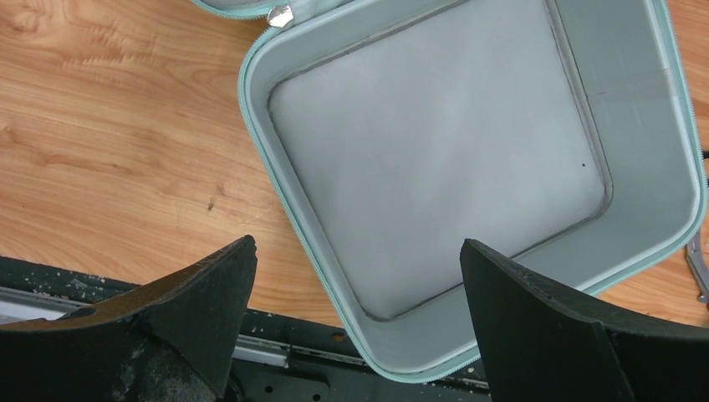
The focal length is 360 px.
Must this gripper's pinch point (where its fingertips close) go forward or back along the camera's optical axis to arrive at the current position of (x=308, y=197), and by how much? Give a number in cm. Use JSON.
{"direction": "forward", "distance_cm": 13.4}

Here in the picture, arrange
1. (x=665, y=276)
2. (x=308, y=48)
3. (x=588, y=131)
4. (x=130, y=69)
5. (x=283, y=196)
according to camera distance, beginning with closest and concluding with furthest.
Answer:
(x=283, y=196), (x=308, y=48), (x=130, y=69), (x=588, y=131), (x=665, y=276)

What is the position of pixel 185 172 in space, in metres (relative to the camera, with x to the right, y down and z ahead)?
(-0.132, -0.024, 0.270)

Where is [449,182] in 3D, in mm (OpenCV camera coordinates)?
(72, -17, 295)

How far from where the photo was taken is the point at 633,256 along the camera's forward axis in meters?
0.239

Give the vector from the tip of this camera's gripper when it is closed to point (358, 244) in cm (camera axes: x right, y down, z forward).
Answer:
(-0.1, 1.5, 14.3)

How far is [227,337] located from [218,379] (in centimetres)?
1.3

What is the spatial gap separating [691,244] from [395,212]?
0.284 m

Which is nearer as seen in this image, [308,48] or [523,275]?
[523,275]

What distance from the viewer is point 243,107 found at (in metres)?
0.190

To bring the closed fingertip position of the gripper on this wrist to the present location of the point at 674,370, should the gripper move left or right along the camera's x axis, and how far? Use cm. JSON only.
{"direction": "right", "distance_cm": 4.6}

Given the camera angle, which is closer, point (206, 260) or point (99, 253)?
point (206, 260)

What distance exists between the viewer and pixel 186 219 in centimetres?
27.5

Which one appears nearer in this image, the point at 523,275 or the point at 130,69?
the point at 523,275

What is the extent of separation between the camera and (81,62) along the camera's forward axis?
0.251 meters

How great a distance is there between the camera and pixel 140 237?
0.273 metres

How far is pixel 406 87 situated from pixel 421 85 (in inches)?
0.48

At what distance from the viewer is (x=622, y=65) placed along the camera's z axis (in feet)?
0.811

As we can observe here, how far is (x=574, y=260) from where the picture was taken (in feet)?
0.876

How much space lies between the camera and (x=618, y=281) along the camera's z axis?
0.773 ft

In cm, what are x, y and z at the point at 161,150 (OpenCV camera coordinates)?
(-14.8, -4.0, 26.6)

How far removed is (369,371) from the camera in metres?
0.315

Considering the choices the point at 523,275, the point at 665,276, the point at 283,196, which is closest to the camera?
the point at 523,275

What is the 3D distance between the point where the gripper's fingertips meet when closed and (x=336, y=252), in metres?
0.144

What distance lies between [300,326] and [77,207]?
195 millimetres

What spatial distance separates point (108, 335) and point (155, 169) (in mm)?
238

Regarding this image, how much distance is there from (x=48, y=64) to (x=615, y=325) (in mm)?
344
